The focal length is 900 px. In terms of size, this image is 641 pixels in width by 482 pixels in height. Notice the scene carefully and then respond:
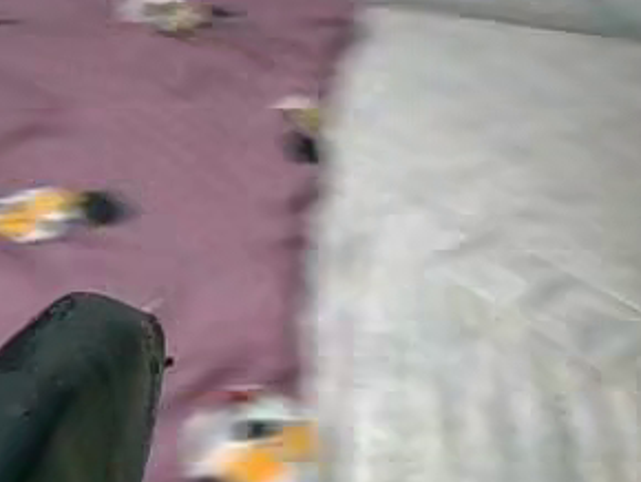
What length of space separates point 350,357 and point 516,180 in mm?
338

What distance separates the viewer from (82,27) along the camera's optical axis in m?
1.034

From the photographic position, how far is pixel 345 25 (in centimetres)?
113.6

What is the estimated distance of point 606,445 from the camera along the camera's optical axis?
1.936ft

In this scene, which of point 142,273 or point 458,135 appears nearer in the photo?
point 142,273

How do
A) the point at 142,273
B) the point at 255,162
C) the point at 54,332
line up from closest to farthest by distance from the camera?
the point at 54,332 → the point at 142,273 → the point at 255,162

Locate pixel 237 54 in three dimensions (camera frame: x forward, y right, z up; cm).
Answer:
(102.8, -9.1, 20.8)

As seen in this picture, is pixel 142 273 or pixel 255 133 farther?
pixel 255 133

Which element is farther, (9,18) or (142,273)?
(9,18)

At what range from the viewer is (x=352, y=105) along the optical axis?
1.018m

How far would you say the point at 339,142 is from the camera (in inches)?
36.83

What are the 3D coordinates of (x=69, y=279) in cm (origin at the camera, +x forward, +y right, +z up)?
(65.6, -17.7, -2.8)

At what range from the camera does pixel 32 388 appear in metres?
0.074

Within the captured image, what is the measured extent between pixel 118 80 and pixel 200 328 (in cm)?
41.2

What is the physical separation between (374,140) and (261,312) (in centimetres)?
36.0

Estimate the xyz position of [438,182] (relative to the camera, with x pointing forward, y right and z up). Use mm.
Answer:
(881, 116, 57)

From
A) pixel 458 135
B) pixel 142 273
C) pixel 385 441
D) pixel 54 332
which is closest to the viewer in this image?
pixel 54 332

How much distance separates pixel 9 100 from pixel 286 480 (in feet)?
1.777

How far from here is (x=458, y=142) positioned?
0.960 m

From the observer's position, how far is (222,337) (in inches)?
24.15

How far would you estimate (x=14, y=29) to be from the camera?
100.6cm

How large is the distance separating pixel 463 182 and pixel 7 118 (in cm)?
43.6

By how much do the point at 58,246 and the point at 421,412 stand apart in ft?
0.981
